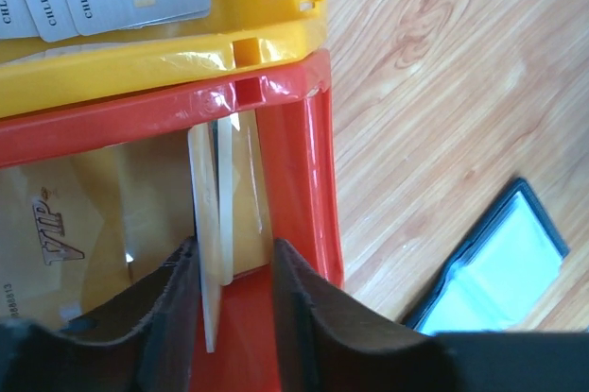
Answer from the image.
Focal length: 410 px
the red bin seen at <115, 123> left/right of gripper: left
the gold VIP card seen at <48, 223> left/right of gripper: left
